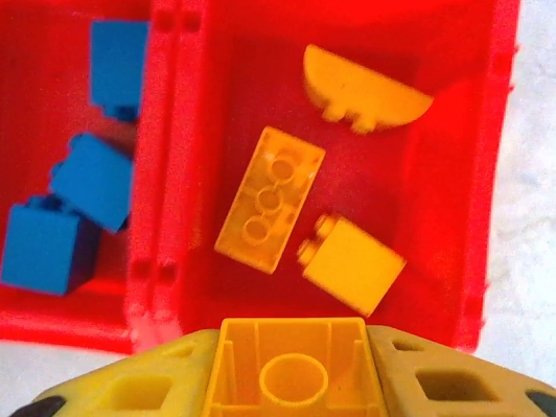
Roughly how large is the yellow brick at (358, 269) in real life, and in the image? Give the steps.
Real size ≈ 4.0 cm
Edges: (316, 241), (387, 289)
Apparent size = √((387 - 316)² + (289 - 241)²) = 86 px
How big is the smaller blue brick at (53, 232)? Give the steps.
Real size ≈ 4.4 cm
Edges: (43, 292), (59, 200)
Apparent size = √((59 - 43)² + (292 - 200)²) = 93 px
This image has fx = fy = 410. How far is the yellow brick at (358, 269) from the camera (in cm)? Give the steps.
Depth = focal length · real size / apparent size = 410 · 4.0 / 86 = 19.1 cm
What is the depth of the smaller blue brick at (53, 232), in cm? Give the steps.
Depth = focal length · real size / apparent size = 410 · 4.4 / 93 = 19.4 cm
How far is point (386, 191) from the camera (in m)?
0.222
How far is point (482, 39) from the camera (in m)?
0.150
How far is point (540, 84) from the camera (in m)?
0.225
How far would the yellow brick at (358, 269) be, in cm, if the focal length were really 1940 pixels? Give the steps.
Depth = focal length · real size / apparent size = 1940 · 4.0 / 86 = 90.2 cm
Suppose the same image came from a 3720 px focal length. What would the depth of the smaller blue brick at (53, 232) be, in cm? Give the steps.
Depth = focal length · real size / apparent size = 3720 · 4.4 / 93 = 176.0 cm
